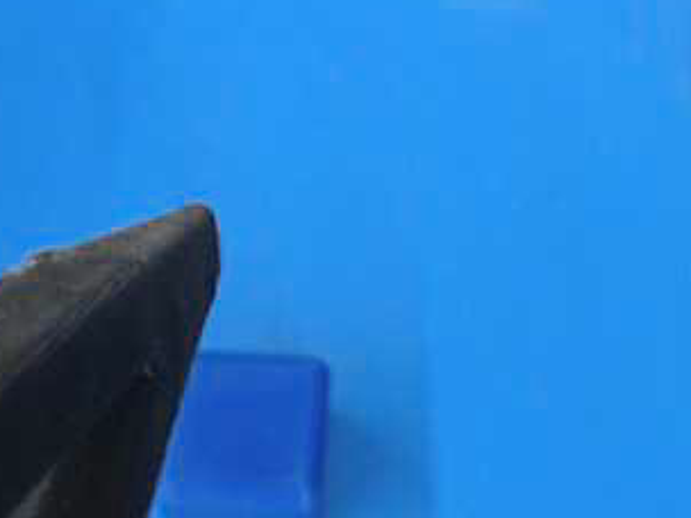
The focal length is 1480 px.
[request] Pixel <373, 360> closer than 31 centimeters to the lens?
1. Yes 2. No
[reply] 2.
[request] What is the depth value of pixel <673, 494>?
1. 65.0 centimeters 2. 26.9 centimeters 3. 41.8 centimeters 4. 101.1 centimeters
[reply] 3.
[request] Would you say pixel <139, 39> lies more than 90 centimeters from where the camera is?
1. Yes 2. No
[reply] 2.
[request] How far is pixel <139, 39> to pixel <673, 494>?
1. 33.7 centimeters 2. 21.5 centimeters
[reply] 2.
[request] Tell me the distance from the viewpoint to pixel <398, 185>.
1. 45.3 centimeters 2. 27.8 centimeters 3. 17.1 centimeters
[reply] 1.
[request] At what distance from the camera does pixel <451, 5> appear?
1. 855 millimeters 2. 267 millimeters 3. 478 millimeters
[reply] 3.
